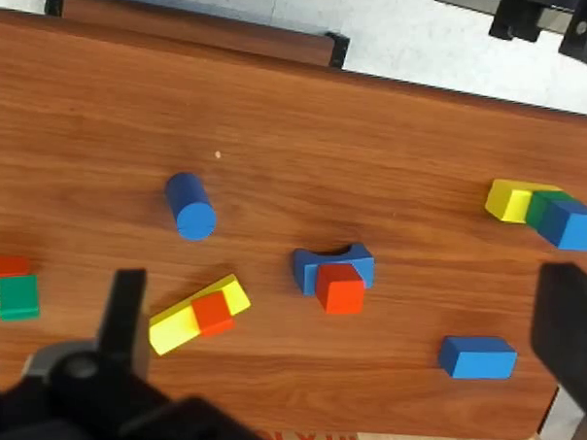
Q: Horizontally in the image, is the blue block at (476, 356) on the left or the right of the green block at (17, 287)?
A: right
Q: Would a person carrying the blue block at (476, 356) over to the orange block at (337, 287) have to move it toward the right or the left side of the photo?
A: left
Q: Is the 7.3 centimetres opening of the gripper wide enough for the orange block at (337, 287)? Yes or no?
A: yes
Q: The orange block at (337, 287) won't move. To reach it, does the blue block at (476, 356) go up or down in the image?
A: up
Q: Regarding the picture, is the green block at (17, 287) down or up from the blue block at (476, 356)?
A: up
